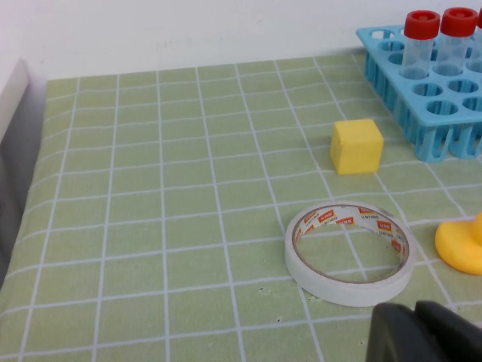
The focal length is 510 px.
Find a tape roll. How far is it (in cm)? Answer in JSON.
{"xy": [332, 289], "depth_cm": 35.5}
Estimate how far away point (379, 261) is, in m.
0.39
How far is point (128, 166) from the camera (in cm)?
50.3
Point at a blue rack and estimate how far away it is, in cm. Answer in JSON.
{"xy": [437, 108], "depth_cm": 46.6}
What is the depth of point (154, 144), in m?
0.53
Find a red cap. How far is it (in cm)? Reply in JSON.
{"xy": [423, 23], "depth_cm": 45.7}
